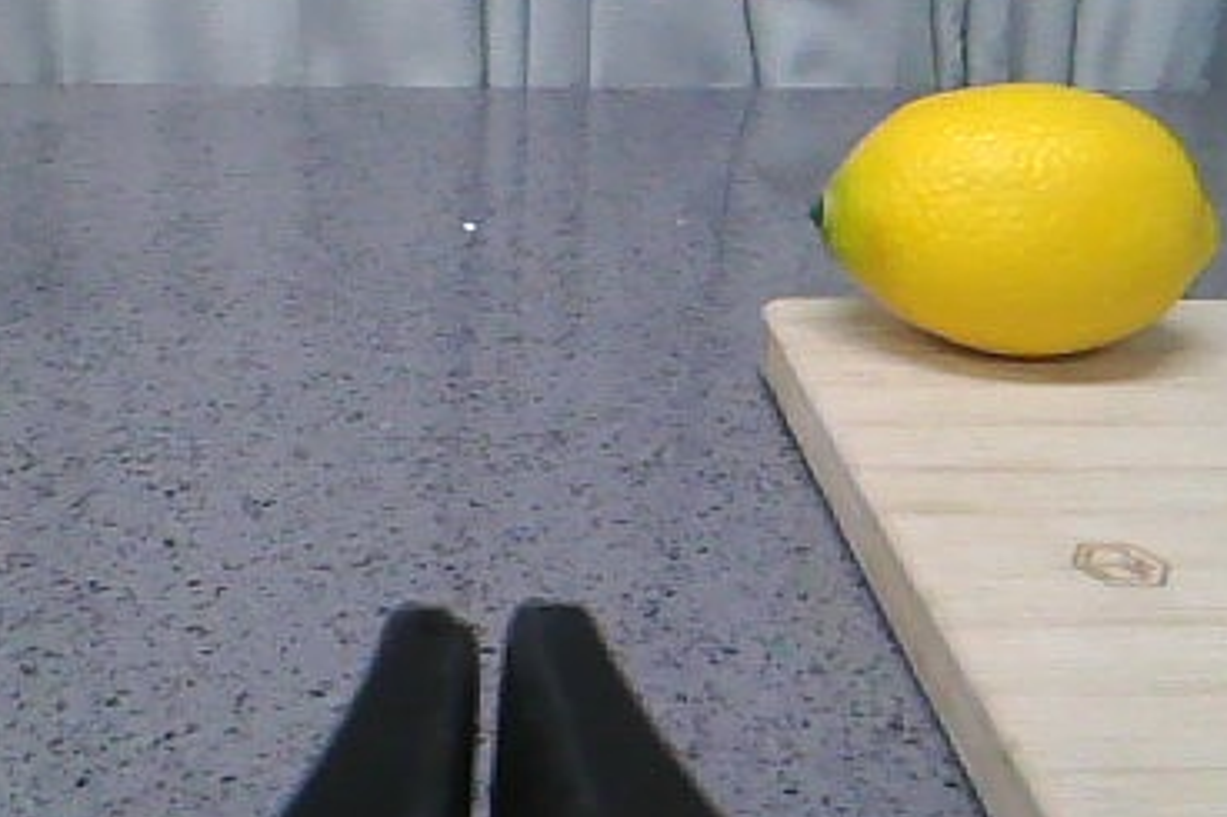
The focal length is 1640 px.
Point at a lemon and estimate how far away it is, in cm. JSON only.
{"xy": [1028, 221], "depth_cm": 36.5}
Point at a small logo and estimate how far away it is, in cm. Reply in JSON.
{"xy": [1108, 558], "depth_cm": 30.6}
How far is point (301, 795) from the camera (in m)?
0.087
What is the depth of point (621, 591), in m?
0.328
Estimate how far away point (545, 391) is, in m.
0.420
